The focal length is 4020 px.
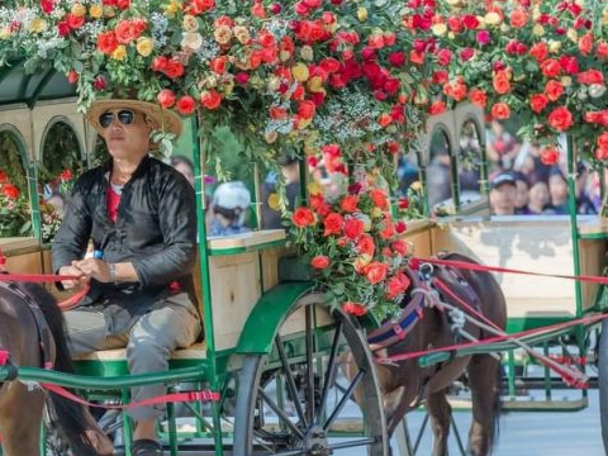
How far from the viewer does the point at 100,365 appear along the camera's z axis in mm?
17452

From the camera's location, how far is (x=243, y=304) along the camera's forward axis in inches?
692

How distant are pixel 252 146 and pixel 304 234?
996 mm

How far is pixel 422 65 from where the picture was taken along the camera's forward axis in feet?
60.1

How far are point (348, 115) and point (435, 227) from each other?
6.32 metres

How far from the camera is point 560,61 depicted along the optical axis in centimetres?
2309

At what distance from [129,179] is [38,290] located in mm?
687

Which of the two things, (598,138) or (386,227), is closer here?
(386,227)

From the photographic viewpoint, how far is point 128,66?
16353 millimetres

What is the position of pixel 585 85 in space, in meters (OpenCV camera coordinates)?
(1.63, -0.82, 23.31)

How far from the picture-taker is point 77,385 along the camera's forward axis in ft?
53.7

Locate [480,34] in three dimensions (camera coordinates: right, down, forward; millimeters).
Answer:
(1012, -1107, 23078)

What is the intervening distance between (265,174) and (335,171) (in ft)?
1.53

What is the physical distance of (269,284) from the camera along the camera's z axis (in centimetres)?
1814

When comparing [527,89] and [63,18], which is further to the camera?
[527,89]

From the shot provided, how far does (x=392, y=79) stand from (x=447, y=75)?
3079 millimetres

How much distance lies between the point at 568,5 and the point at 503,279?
2.12m

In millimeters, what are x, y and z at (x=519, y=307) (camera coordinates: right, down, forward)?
(1316, 483, 24544)

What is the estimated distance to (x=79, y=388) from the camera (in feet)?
56.7

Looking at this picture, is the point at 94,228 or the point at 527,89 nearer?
the point at 94,228

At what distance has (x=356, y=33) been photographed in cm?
1740
